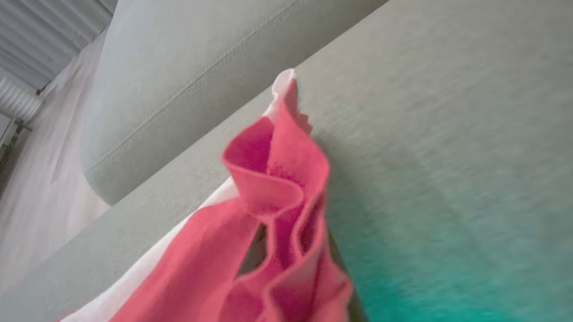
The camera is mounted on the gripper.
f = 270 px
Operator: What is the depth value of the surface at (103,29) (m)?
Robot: The depth is 2.985 meters.
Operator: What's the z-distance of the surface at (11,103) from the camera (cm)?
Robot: 244.5 centimeters or so.
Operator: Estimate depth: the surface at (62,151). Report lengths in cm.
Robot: It's roughly 161.5 centimeters from the lens.
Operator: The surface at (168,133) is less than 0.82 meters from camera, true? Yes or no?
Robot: Yes
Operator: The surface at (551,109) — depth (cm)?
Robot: Depth: 9.2 centimeters.
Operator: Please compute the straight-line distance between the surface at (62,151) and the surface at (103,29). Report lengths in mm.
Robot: It comes to 2035 millimeters.
